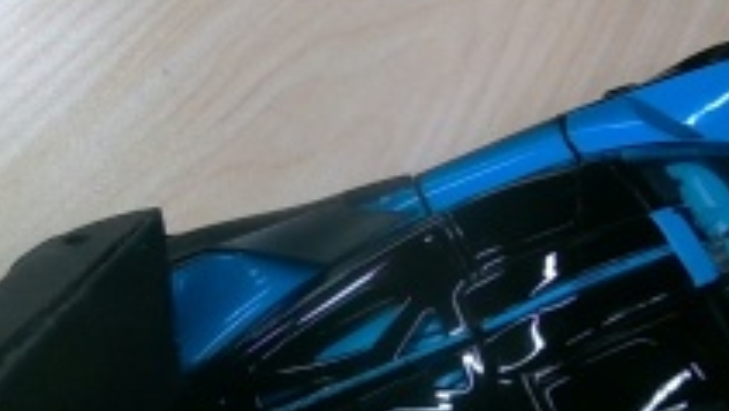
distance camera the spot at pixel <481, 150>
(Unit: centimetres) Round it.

12 cm

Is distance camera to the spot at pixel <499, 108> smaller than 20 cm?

yes

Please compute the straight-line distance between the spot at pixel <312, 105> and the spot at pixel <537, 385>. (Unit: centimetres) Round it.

8 cm

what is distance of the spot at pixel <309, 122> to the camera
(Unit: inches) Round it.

6 in

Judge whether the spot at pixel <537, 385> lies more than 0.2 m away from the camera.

no

